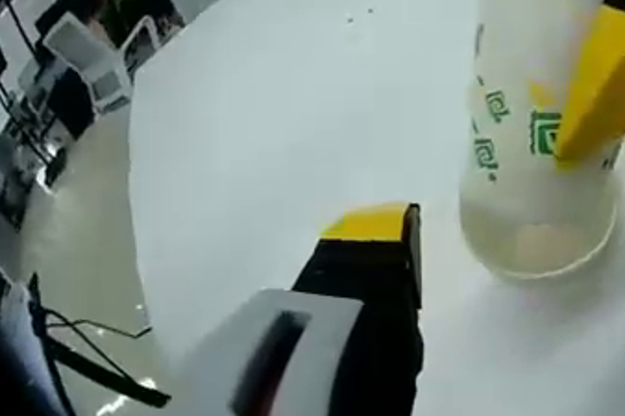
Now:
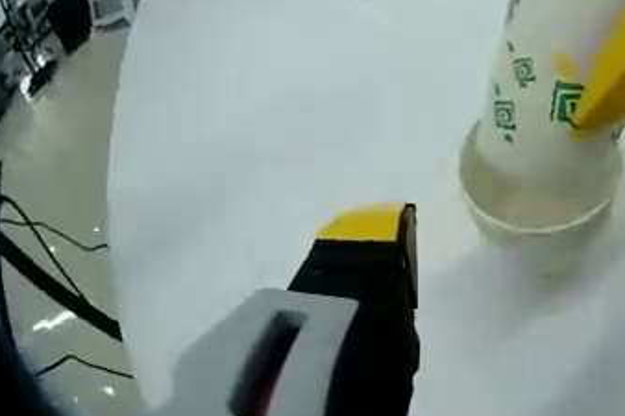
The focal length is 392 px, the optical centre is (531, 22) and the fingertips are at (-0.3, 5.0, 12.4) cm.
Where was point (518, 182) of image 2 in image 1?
[511, 222]
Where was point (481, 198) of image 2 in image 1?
[478, 242]
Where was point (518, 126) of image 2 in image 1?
[500, 164]
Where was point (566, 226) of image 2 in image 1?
[571, 266]
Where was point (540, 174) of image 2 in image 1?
[532, 212]
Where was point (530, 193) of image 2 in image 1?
[526, 232]
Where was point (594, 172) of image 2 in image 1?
[591, 202]
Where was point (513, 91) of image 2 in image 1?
[490, 128]
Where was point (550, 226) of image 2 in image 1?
[550, 270]
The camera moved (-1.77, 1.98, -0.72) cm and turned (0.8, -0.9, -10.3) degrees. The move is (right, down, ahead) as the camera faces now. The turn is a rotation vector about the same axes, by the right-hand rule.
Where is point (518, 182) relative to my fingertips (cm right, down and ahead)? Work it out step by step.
In image 1: (511, 222)
Lens distortion: too large to triangulate
Depth by eye ≈ 14.7 cm
Right of the camera ≈ -0.5 cm
Down from the camera ≈ 6.3 cm
From the fingertips = (right, down, depth) - fingertips = (-0.5, 6.3, 14.7) - (-0.3, 5.0, 12.4) = (-0.2, 1.3, 2.3) cm
Would closing now pinch that exact spot? no
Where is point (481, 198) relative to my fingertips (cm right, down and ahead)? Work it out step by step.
In image 1: (478, 242)
Lens distortion: too large to triangulate
Depth by eye ≈ 15.6 cm
Right of the camera ≈ -2.1 cm
Down from the camera ≈ 7.6 cm
From the fingertips = (right, down, depth) - fingertips = (-2.1, 7.6, 15.6) - (-0.3, 5.0, 12.4) = (-1.8, 2.6, 3.2) cm
Would closing now pinch that exact spot? no
